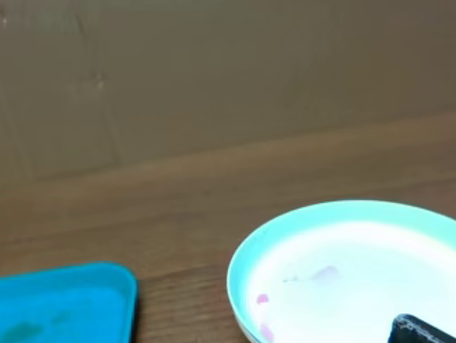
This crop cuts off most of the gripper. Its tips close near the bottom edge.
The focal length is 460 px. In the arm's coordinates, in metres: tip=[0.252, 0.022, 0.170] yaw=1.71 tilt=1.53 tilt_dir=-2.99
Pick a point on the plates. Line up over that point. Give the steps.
Plates: pixel (367, 293)
Where the gripper would land: below the image
Gap right in the image: about 0.105 m
Gap up in the image: about 0.181 m
Image right, in the arm's axes = (cos(yaw), sin(yaw)) = (cos(1.71), sin(1.71)) = (-0.139, 0.990)
Image up, in the arm's axes = (-sin(yaw), cos(yaw)) = (-0.990, -0.139)
Move = gap right * image right + gap up * image up = 0.105 * (-0.139, 0.990) + 0.181 * (-0.990, -0.139) = (-0.194, 0.079) m
New position = tip + move = (0.252, 0.022) + (-0.194, 0.079) = (0.058, 0.101) m
Distance to move = sqrt((-0.194)^2 + 0.079^2) = 0.209 m
Lined up already (within 0.02 m)? 0.209 >= 0.02, so no
